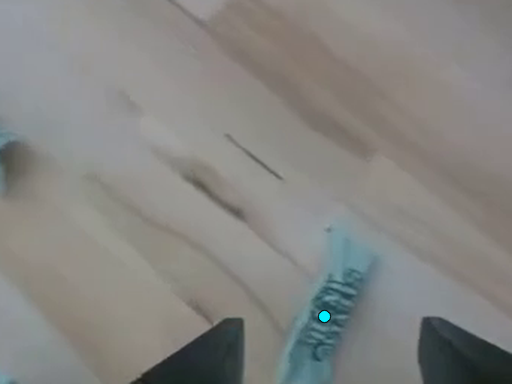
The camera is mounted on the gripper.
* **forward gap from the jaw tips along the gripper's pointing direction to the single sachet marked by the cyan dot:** 48 millimeters.
